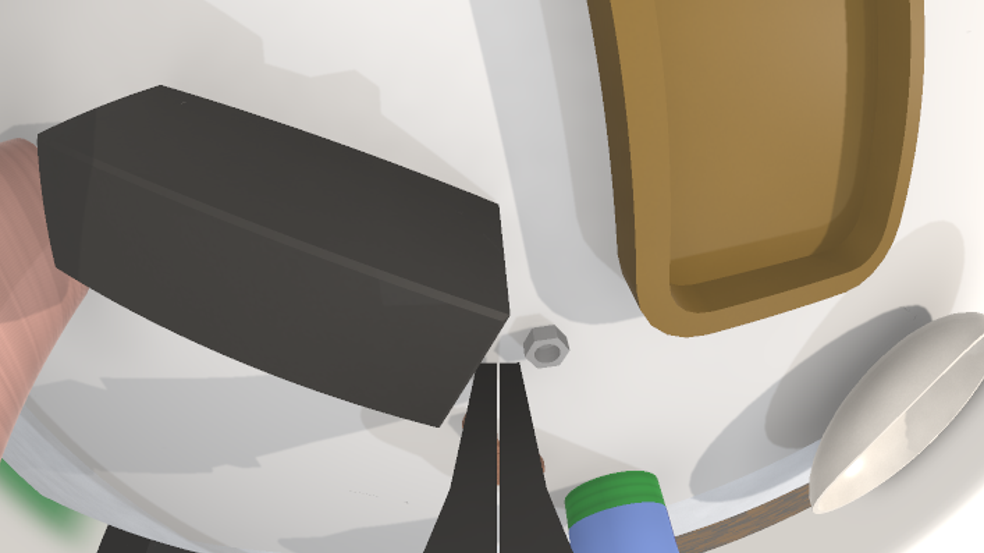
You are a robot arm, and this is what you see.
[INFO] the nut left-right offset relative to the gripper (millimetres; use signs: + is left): -13
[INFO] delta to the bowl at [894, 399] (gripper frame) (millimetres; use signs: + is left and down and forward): (-141, 7, -19)
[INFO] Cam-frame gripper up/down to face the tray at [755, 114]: up
